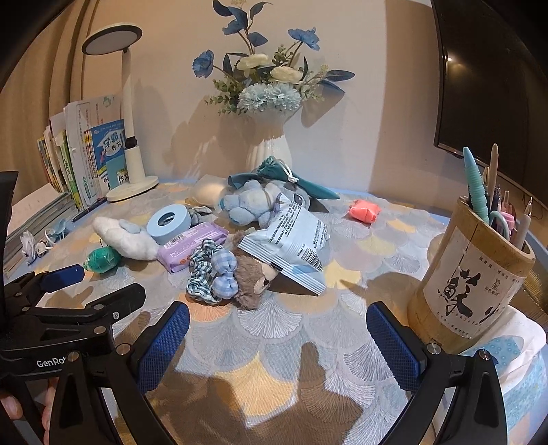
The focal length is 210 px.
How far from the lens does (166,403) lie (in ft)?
0.337

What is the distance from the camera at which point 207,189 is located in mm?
332

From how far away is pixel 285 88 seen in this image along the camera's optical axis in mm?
276

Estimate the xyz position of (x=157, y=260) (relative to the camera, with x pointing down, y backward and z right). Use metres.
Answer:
(0.023, -0.233, -0.148)

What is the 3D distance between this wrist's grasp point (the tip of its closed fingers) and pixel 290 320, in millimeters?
57

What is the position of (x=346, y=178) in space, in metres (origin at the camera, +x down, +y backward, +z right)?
(-0.145, -0.451, 0.162)

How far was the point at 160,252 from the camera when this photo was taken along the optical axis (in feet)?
0.731

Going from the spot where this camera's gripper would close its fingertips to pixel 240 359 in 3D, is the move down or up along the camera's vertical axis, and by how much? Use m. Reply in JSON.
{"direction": "down", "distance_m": 0.054}

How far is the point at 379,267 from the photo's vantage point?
232mm

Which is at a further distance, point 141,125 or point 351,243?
point 141,125

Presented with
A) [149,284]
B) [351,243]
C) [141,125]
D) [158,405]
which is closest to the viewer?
[158,405]

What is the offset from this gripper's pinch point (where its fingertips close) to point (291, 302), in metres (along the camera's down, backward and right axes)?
(0.020, -0.063, 0.013)

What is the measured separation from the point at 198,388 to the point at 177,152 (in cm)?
53.4

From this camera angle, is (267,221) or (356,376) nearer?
(356,376)

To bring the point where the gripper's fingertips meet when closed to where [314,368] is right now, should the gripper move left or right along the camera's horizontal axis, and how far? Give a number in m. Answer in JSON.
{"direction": "right", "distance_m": 0.028}

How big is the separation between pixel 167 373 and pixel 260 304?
105 millimetres

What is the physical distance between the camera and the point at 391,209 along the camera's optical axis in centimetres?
37.4

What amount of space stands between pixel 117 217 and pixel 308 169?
0.421 meters

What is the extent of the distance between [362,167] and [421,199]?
0.183 metres

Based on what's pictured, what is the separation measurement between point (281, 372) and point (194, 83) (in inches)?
22.20

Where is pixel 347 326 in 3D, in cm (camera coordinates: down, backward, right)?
(7.5, -16.8, 6.3)

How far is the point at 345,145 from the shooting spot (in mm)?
410

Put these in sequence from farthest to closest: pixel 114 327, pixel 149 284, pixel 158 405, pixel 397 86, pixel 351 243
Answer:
pixel 397 86 → pixel 351 243 → pixel 149 284 → pixel 114 327 → pixel 158 405

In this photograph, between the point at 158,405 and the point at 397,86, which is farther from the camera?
the point at 397,86

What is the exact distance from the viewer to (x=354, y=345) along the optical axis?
0.152 meters

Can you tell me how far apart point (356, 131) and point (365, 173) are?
0.329ft

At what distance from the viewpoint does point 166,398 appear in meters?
0.107
